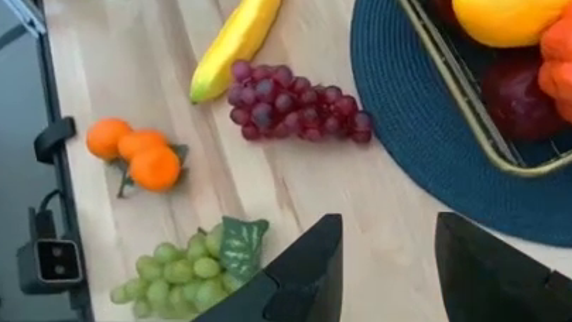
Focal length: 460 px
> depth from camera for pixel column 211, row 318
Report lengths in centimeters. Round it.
I'd say 6 centimeters.
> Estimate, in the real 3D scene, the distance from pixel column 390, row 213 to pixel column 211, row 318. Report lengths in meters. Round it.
0.32 meters
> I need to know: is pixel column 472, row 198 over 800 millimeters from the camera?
no
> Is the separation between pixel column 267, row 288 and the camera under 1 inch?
no
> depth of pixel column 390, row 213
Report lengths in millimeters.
I'd estimate 367 millimeters.
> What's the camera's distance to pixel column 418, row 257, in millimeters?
348 millimeters, roughly.
